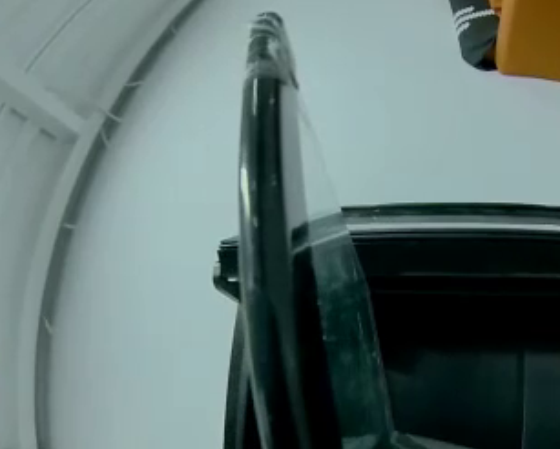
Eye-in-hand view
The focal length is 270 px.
Please report the distance between the lens and the shelf at column 486, row 389.
The shelf at column 486, row 389 sits about 34.9 centimeters away.
What's the distance to the surface at column 155, row 267 from the camera position?
The surface at column 155, row 267 sits about 107.3 centimeters away.
Along the viewing direction, how far away is the surface at column 323, row 106?
About 99.7 centimeters from the camera.
If I drew a straight line from the shelf at column 486, row 389 to the surface at column 254, row 167, how long would it be?
Estimated: 56.2 centimeters.
What is the distance between the camera and the surface at column 196, row 309?
89.4 centimeters or so.
